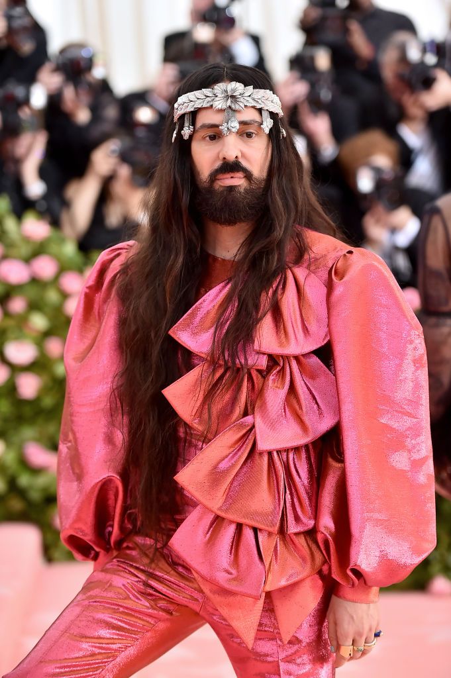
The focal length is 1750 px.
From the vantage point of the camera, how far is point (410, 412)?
3373 millimetres

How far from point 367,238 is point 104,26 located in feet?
16.5

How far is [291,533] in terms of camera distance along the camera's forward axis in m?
3.38

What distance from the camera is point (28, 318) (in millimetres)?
6789

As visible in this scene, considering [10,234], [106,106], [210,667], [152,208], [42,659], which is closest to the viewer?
[42,659]

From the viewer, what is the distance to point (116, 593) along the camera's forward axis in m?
3.48

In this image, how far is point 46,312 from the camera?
6871 mm

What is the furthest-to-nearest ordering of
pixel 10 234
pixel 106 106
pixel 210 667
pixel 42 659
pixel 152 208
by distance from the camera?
pixel 106 106, pixel 10 234, pixel 210 667, pixel 152 208, pixel 42 659

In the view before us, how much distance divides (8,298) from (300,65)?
1835 millimetres

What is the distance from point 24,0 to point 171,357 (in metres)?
5.35

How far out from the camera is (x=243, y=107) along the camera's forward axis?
141 inches

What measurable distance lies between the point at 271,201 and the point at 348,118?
4.45 m

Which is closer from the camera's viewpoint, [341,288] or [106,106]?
[341,288]

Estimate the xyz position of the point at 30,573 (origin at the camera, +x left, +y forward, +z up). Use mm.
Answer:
(677, 6062, -813)

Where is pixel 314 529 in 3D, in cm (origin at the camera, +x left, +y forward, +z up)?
(-18, 343, -37)

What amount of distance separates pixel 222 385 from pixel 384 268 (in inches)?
15.6

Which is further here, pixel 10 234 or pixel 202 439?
pixel 10 234

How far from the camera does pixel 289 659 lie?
336 cm

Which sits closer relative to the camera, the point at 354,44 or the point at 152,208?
the point at 152,208

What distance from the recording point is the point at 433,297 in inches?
185

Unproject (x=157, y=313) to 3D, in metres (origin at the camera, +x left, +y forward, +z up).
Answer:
(0.14, 3.70, 0.05)

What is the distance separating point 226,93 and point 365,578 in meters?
1.04

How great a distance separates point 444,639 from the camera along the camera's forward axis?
5.41 metres
